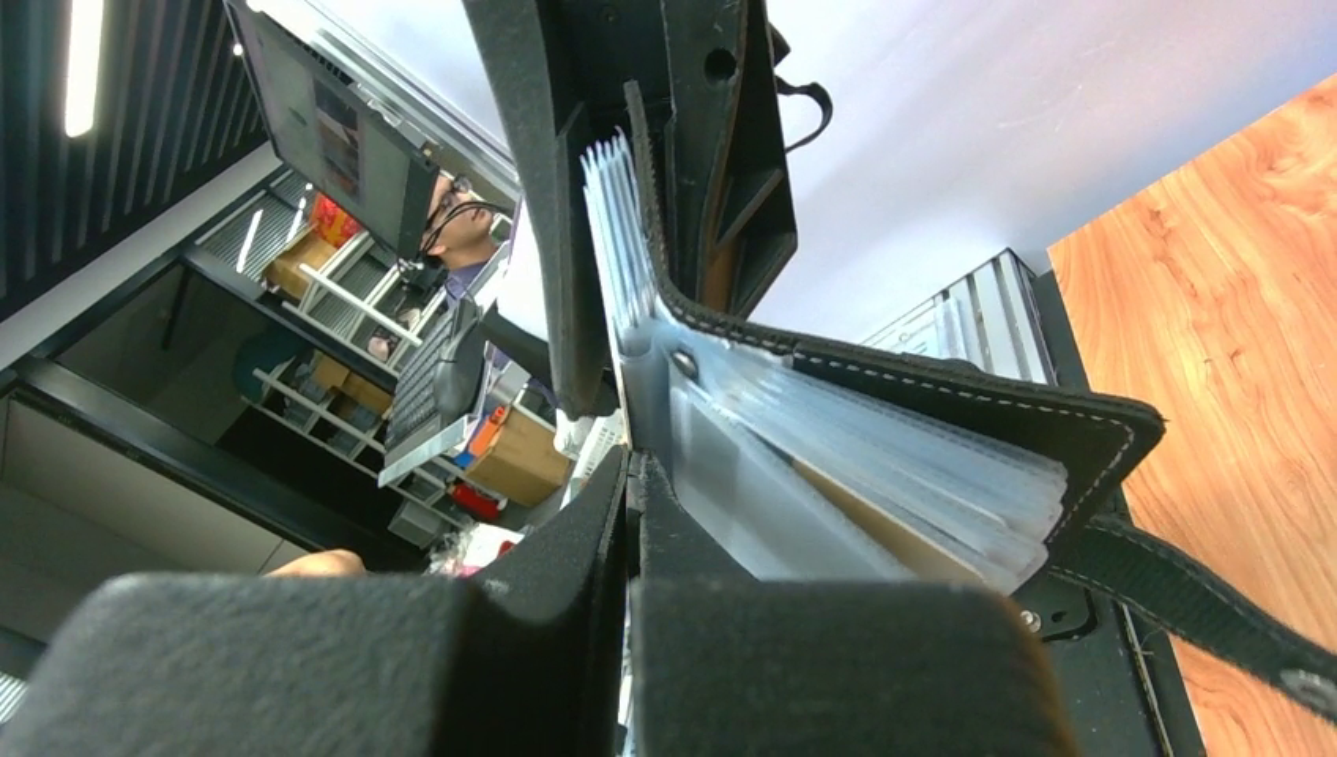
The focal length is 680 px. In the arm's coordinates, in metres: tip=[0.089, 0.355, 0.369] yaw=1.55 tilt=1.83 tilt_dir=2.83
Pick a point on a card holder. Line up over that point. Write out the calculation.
Card holder: at (946, 402)
Going straight down, the gripper lands: below the picture
Offset right in the picture ≈ 0.059 m
Offset up in the picture ≈ -0.025 m (measured in the arm's xy plane; from this camera angle, the point appears above the landing spot)
Picture right, in the arm's axes = (cos(yaw), sin(yaw)) = (cos(1.55), sin(1.55)) = (0.021, 1.000)
Picture up, in the arm's axes = (-sin(yaw), cos(yaw)) = (-1.000, 0.021)
Move = offset right × picture right + offset up × picture up = 0.059 × (0.021, 1.000) + (-0.025) × (-1.000, 0.021) = (0.026, 0.058) m
Goal = tip + move = (0.089, 0.355) + (0.026, 0.058) = (0.115, 0.413) m
Length of the move = √(0.026² + 0.058²) = 0.064 m
Lined up already (within 0.02 m)? 0.064 ≥ 0.02, so no
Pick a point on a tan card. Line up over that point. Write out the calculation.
Tan card: at (886, 532)
Going straight down, the gripper lands: below the picture
Offset right in the picture ≈ 0.036 m
Offset up in the picture ≈ -0.028 m (measured in the arm's xy plane; from this camera angle, the point appears above the landing spot)
Picture right, in the arm's axes = (cos(yaw), sin(yaw)) = (cos(1.55), sin(1.55)) = (0.021, 1.000)
Picture up, in the arm's axes = (-sin(yaw), cos(yaw)) = (-1.000, 0.021)
Move = offset right × picture right + offset up × picture up = 0.036 × (0.021, 1.000) + (-0.028) × (-1.000, 0.021) = (0.029, 0.035) m
Goal = tip + move = (0.089, 0.355) + (0.029, 0.035) = (0.118, 0.390) m
Length of the move = √(0.029² + 0.035²) = 0.045 m
Lined up already (within 0.02 m)? 0.045 ≥ 0.02, so no
